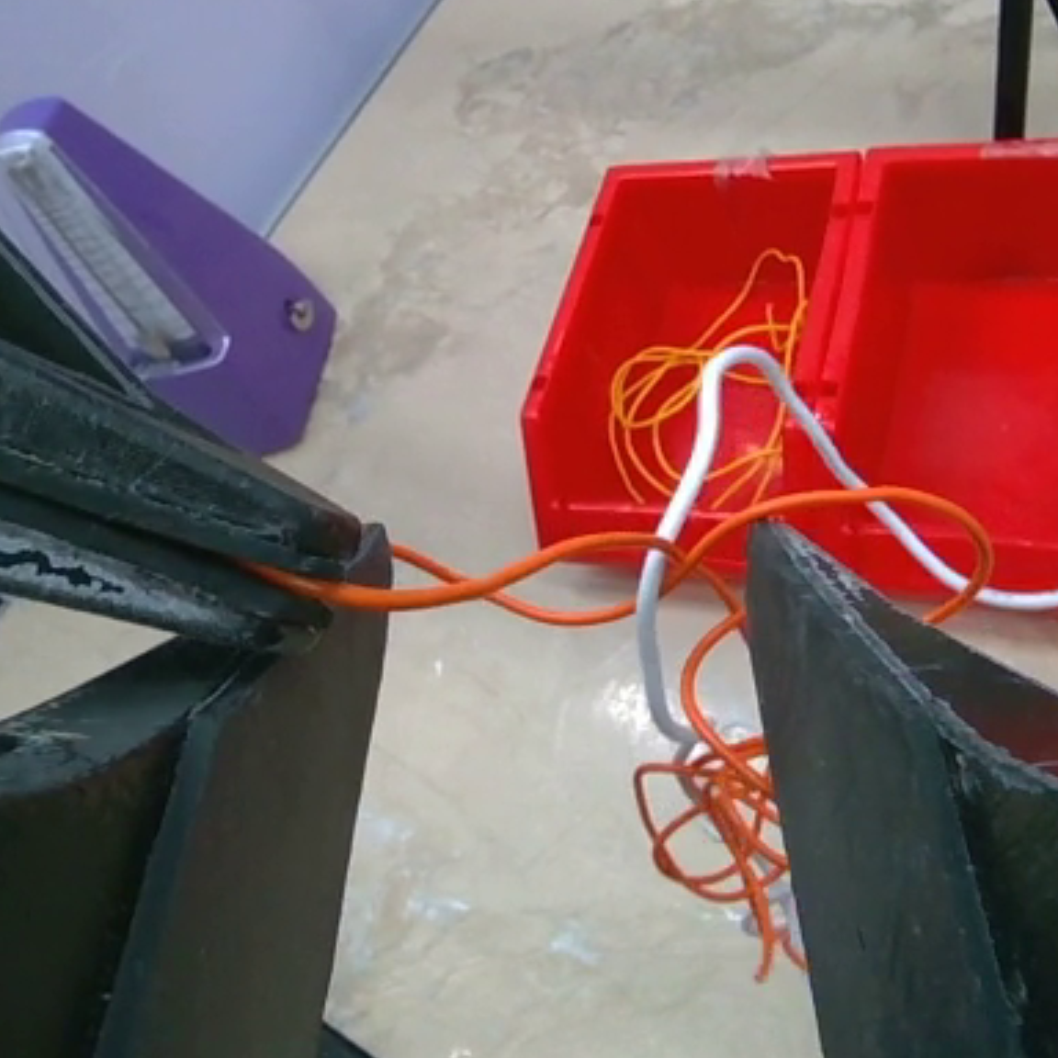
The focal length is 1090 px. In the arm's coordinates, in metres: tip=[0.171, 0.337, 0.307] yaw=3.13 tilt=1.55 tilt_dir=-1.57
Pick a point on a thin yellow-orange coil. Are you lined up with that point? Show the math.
Thin yellow-orange coil: pixel (668, 351)
Going straight down, the gripper lands at: (906, 974)
Gap right in the picture ≈ -0.054 m
Gap up in the picture ≈ 0.259 m
Picture right, in the arm's axes = (cos(yaw), sin(yaw)) = (cos(3.13), sin(3.13)) = (-1.000, 0.012)
Picture up, in the arm's axes = (-sin(yaw), cos(yaw)) = (-0.012, -1.000)
Move = gap right × picture right + gap up × picture up = -0.054 × (-1.000, 0.012) + 0.259 × (-0.012, -1.000) = (0.051, -0.260) m
Target = tip + move = (0.171, 0.337) + (0.051, -0.260) = (0.222, 0.077) m
Distance to move = √(0.051² + (-0.260)²) = 0.265 m
Lined up (within 0.02 m)? 0.265 ≥ 0.02, so no
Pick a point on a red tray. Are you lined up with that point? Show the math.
Red tray: pixel (692, 210)
Going straight down, the gripper lands at: (906, 974)
Gap right in the picture ≈ -0.028 m
Gap up in the picture ≈ 0.311 m
Picture right, in the arm's axes = (cos(yaw), sin(yaw)) = (cos(3.13), sin(3.13)) = (-1.000, 0.012)
Picture up, in the arm's axes = (-sin(yaw), cos(yaw)) = (-0.012, -1.000)
Move = gap right × picture right + gap up × picture up = -0.028 × (-1.000, 0.012) + 0.311 × (-0.012, -1.000) = (0.024, -0.311) m
Target = tip + move = (0.171, 0.337) + (0.024, -0.311) = (0.195, 0.026) m
Distance to move = √(0.024² + (-0.311)²) = 0.312 m
Lined up (within 0.02 m)? 0.312 ≥ 0.02, so no
